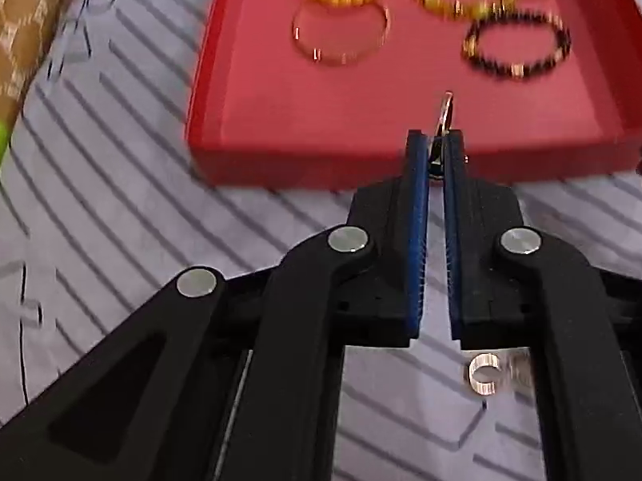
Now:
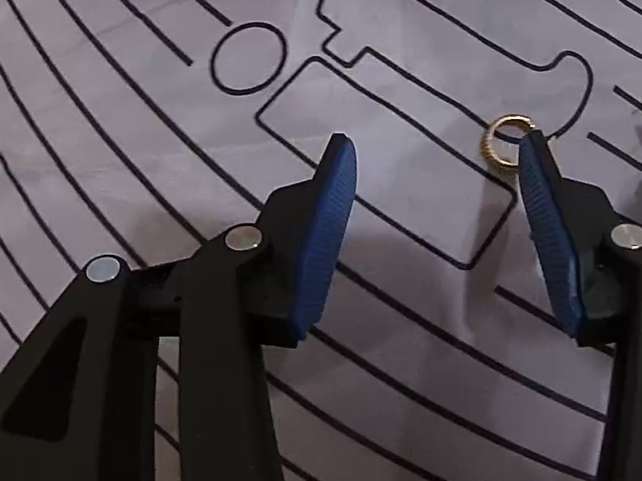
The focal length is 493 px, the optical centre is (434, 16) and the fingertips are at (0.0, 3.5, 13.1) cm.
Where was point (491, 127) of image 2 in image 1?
[471, 366]
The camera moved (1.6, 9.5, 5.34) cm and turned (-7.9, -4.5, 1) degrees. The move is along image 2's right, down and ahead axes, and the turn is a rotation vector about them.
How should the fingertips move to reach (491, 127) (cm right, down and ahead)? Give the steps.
Same point in image 1: (471, 366)
Lens distortion: too large to triangulate
Estimated depth ≈ 14.1 cm
Right of the camera = (x − centre x) × depth / focal length = (491 − 434) × 14.1 / 493 = 1.6 cm
Down from the camera = (y − centre y) × depth / focal length = (127 − 16) × 14.1 / 493 = 3.2 cm
Offset = (right, down, depth) − fingertips = (1.6, 3.2, 14.1) − (0.0, 3.5, 13.1) = (1.6, -0.3, 1.0) cm
Is that point where the fingertips would close? maybe
